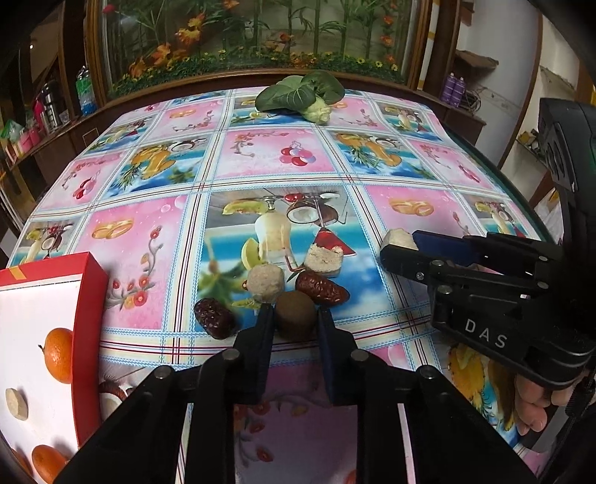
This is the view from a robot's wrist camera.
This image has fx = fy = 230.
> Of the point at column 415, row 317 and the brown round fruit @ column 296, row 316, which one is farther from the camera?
point at column 415, row 317
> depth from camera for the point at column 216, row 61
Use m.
0.813
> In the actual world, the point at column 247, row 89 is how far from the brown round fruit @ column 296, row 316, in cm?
47.4
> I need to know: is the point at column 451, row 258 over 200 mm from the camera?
no
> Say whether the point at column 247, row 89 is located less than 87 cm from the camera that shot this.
yes
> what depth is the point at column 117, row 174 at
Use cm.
22.1
